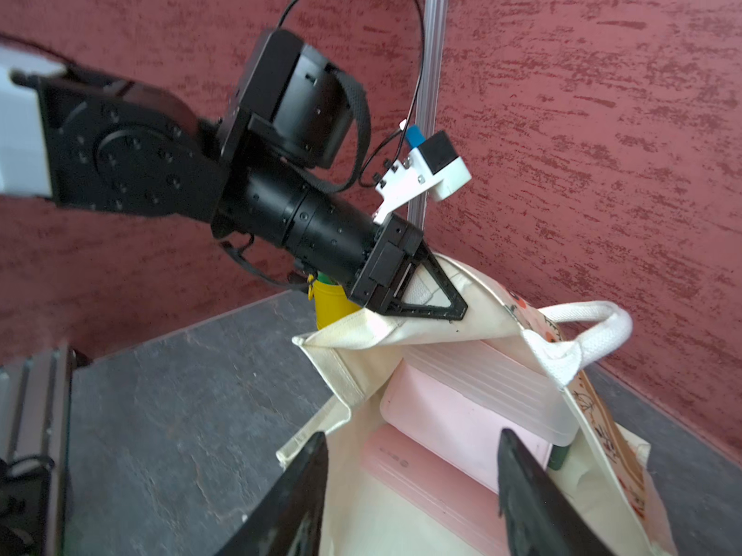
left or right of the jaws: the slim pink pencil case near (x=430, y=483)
right
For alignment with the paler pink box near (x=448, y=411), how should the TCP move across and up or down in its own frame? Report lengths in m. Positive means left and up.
-0.046, -0.205
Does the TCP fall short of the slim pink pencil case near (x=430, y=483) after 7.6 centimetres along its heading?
Yes
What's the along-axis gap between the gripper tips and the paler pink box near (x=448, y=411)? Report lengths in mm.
194
